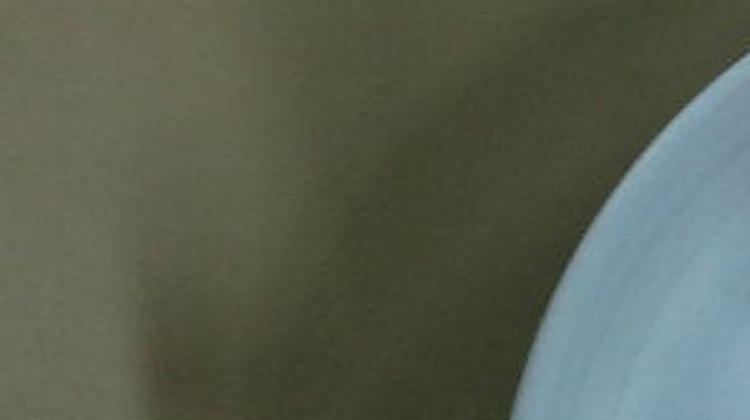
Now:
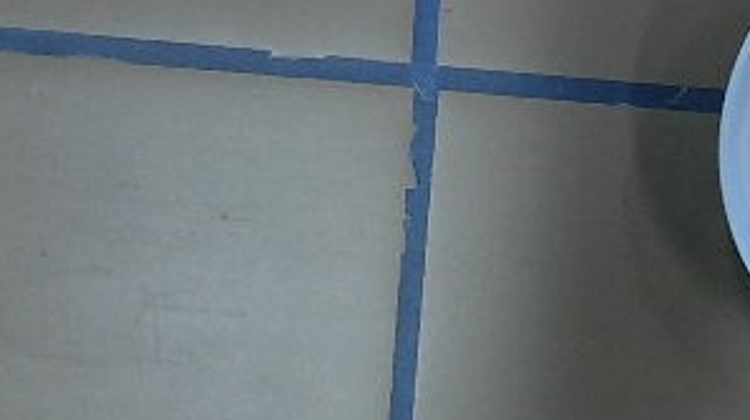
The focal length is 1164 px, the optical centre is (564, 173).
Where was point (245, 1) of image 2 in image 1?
out of view
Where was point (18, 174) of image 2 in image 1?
out of view
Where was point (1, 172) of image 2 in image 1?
out of view
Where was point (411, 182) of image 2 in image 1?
out of view
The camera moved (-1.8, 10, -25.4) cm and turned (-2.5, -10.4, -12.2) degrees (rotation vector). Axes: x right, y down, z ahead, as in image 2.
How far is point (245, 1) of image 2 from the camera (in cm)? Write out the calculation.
In image 1: out of view, so can't triangulate
Depth ≈ 47.0 cm
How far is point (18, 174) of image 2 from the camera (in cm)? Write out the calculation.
In image 1: out of view, so can't triangulate
Depth ≈ 47.6 cm
